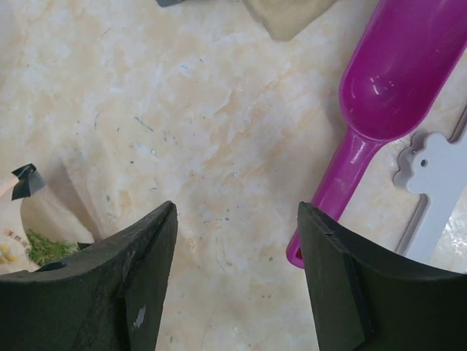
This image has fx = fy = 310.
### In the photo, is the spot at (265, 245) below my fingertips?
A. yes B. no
A

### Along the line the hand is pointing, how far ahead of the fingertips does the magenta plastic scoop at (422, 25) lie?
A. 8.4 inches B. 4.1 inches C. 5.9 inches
B

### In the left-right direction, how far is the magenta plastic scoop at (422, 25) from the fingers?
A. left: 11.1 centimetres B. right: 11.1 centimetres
B

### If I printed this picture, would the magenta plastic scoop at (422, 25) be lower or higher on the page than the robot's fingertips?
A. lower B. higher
B

